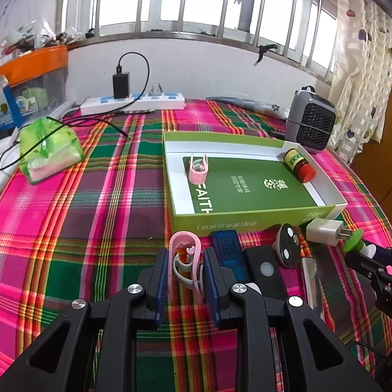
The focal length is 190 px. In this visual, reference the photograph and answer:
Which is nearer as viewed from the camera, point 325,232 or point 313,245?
point 325,232

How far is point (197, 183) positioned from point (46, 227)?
0.601 ft

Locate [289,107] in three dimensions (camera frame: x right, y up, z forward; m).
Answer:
(0.417, 0.394, 0.680)

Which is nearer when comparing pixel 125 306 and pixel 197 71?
pixel 125 306

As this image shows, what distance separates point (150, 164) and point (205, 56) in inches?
20.58

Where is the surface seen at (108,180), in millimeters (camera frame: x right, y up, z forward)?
(-109, 21, 213)

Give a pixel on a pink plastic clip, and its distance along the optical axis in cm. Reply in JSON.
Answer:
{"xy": [185, 253], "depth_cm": 12.4}

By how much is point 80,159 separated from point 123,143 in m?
0.077

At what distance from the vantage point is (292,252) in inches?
6.20

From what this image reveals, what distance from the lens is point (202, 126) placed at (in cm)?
33.5

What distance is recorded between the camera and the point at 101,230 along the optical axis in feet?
0.536

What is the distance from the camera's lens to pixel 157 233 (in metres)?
0.170

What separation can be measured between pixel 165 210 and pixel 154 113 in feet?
0.931

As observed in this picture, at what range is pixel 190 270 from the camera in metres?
0.111

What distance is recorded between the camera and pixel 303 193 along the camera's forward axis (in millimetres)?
246

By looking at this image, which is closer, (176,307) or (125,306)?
(125,306)

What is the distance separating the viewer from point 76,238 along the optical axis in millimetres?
151

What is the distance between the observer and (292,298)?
6.4 cm
